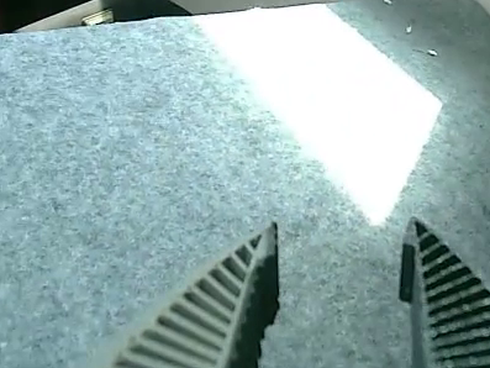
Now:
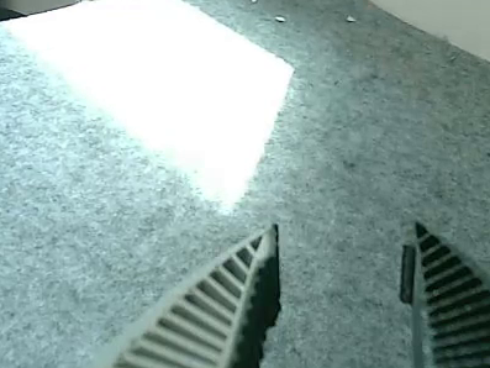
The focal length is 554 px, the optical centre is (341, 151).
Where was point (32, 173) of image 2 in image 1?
[198, 160]
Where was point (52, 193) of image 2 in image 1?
[214, 182]
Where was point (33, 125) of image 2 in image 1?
[204, 116]
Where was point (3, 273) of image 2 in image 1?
[167, 247]
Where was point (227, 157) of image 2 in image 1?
[371, 179]
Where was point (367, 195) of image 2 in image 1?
out of view
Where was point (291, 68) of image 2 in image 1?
[440, 103]
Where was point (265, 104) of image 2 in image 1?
[411, 134]
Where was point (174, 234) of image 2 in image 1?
[317, 243]
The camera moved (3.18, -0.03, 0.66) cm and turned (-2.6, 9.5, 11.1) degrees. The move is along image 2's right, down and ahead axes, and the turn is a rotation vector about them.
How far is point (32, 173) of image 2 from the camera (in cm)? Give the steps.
Match in image 1: (198, 160)
Lens distortion: small
Corrected for the turn = (198, 160) rotated by (2.6, -9.5, -11.1) degrees = (98, 173)
Disparity in x = 98 - 32 = 66 px
Pixels from centre = 98 - 341 = -243 px
Depth = (focal length * move right - pixels from centre * move ahead) / disparity = (554 * 3.18 - (-243) * 0.66) / 66 = (1761.72 - (-160.38)) / 66 = 1922.1 / 66 = 29.1 cm
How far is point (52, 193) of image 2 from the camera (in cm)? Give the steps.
Match in image 1: (214, 182)
Lens distortion: small
Corrected for the turn = (214, 182) rotated by (2.6, -9.5, -11.1) degrees = (120, 192)
Disparity in x = 120 - 52 = 68 px
Pixels from centre = 120 - 341 = -221 px
Depth = (focal length * move right - pixels from centre * move ahead) / disparity = (554 * 3.18 - (-221) * 0.66) / 68 = (1761.72 - (-145.86)) / 68 = 1907.58 / 68 = 28.1 cm
